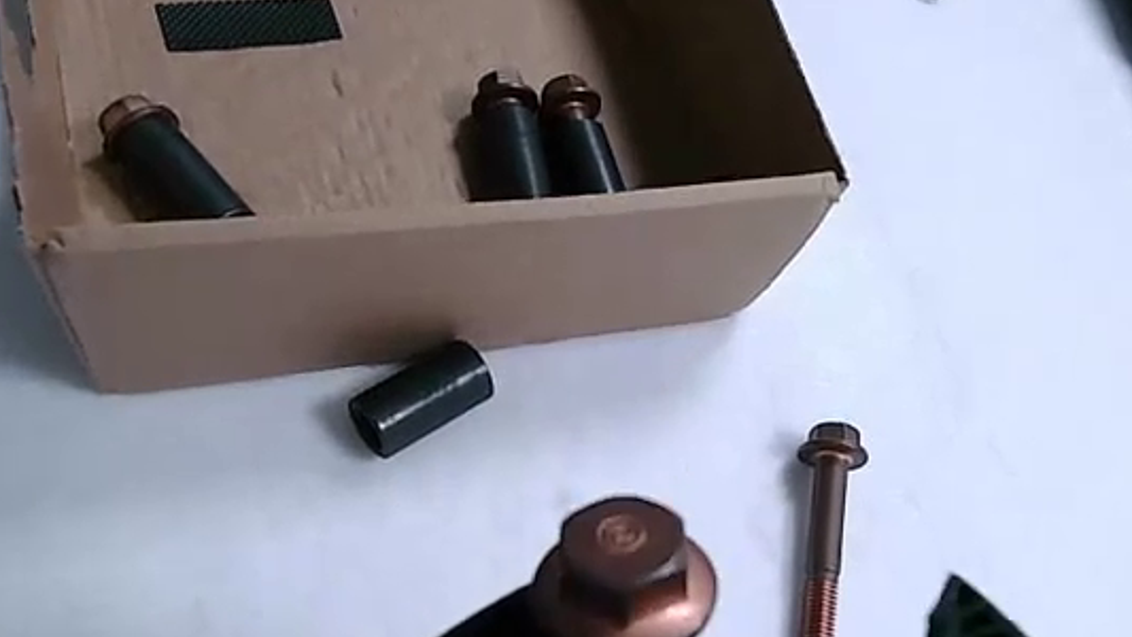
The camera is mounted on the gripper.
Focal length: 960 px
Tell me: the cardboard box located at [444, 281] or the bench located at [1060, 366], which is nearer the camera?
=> the cardboard box
